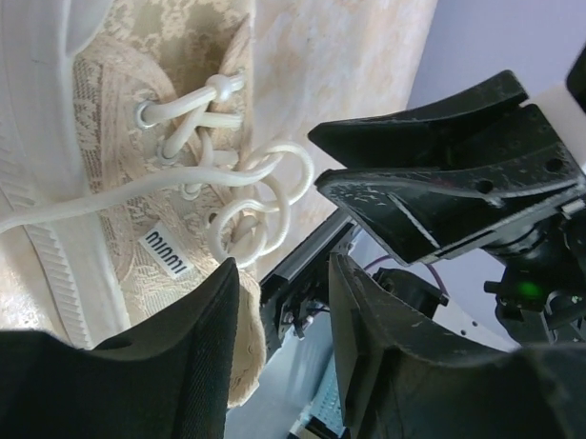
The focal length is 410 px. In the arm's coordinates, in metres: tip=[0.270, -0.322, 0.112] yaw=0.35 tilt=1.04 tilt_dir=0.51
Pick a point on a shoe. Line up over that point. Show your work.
Shoe: pixel (126, 165)
Where the gripper would land: (222, 233)
Offset right in the image ≈ -0.020 m
Offset up in the image ≈ 0.039 m
Image right, in the arm's axes = (cos(yaw), sin(yaw)) = (cos(0.35), sin(0.35)) = (0.939, 0.343)
Image up, in the arm's axes = (-sin(yaw), cos(yaw)) = (-0.343, 0.939)
Move = offset right × image right + offset up × image up = -0.020 × (0.939, 0.343) + 0.039 × (-0.343, 0.939) = (-0.032, 0.030) m
Target = tip + move = (0.270, -0.322) + (-0.032, 0.030) = (0.238, -0.292) m
Distance to move = √((-0.032)² + 0.030²) = 0.044 m
Lined up to begin with (within 0.02 m)? 0.044 ≥ 0.02, so no
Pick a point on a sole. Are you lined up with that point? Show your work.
Sole: pixel (16, 29)
Where the gripper would land: (222, 233)
Offset right in the image ≈ -0.029 m
Offset up in the image ≈ 0.081 m
Image right, in the arm's axes = (cos(yaw), sin(yaw)) = (cos(0.35), sin(0.35)) = (0.939, 0.343)
Image up, in the arm's axes = (-sin(yaw), cos(yaw)) = (-0.343, 0.939)
Move = offset right × image right + offset up × image up = -0.029 × (0.939, 0.343) + 0.081 × (-0.343, 0.939) = (-0.055, 0.066) m
Target = tip + move = (0.270, -0.322) + (-0.055, 0.066) = (0.215, -0.256) m
Distance to move = √((-0.055)² + 0.066²) = 0.086 m
Lined up (within 0.02 m)? 0.086 ≥ 0.02, so no
